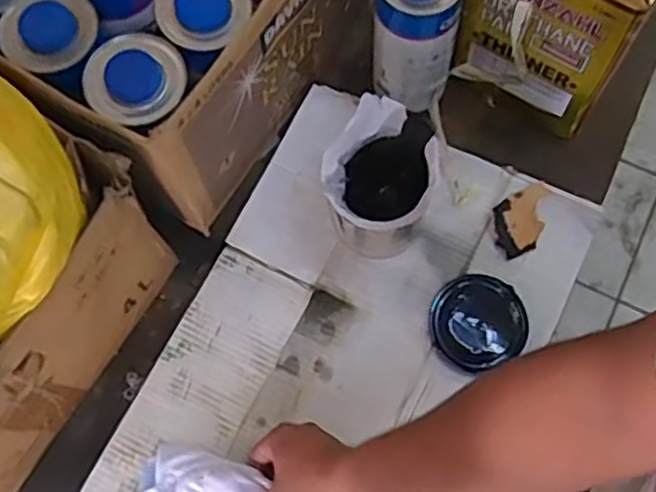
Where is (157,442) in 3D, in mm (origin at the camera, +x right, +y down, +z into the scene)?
(-166, 193, 711)

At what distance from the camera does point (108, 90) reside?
0.604 metres

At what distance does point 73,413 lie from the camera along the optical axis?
0.724 metres

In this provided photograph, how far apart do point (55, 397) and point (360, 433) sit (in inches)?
11.27

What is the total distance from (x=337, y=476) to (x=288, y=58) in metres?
0.414

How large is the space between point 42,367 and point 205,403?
17.2 centimetres

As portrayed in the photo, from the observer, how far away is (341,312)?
2.449ft

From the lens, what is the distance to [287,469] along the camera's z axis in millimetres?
586

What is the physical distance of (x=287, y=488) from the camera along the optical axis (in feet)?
1.930

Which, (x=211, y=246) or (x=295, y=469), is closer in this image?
(x=295, y=469)

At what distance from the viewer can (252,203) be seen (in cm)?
78.2

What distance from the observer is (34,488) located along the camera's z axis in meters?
0.707

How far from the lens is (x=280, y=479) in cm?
59.1

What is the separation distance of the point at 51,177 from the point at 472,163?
452mm

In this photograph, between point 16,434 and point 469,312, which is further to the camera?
point 469,312

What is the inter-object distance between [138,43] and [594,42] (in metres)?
0.399

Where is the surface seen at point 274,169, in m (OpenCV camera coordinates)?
(-0.058, -0.083, 0.793)

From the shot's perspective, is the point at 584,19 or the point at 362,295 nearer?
the point at 584,19

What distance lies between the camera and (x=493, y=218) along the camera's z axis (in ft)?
2.492

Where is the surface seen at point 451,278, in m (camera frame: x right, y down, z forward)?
(0.131, 0.035, 0.751)

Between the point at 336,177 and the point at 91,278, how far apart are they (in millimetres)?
238

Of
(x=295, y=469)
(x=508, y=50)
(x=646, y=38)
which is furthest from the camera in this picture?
(x=646, y=38)

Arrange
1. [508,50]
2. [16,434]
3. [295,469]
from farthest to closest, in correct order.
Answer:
[508,50]
[16,434]
[295,469]
